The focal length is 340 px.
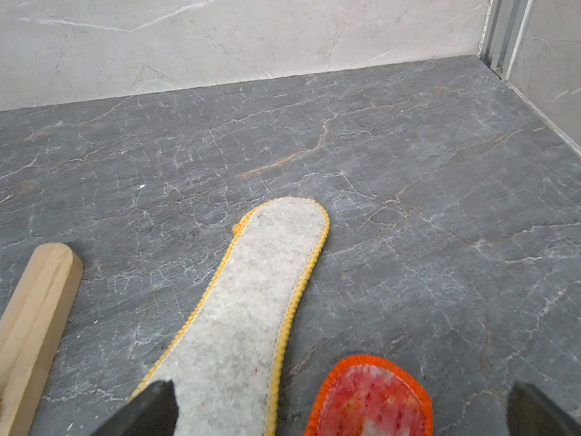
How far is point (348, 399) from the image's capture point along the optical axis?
0.167m

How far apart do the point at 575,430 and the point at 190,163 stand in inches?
12.26

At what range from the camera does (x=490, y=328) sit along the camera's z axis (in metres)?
0.182

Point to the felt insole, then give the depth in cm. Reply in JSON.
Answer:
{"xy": [241, 321], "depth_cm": 20.0}

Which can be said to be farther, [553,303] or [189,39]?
[189,39]

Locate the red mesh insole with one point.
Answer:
[366,432]

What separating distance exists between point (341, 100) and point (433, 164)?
0.133 m

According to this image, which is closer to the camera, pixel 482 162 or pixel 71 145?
pixel 482 162

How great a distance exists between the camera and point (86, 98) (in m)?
0.452

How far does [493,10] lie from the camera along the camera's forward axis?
0.377 m

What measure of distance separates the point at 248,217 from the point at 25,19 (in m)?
0.344

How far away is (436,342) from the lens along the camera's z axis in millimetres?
183

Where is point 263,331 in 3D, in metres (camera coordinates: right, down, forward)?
(-0.013, 0.057, 0.194)

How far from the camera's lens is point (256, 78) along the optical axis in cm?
44.4

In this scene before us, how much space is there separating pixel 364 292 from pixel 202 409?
10.2 cm

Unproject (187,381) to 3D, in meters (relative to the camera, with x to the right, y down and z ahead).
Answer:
(-0.049, 0.076, 0.185)

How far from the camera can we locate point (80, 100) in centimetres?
45.1

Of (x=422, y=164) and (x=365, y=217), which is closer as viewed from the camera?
(x=365, y=217)

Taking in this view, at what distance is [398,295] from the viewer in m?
0.205
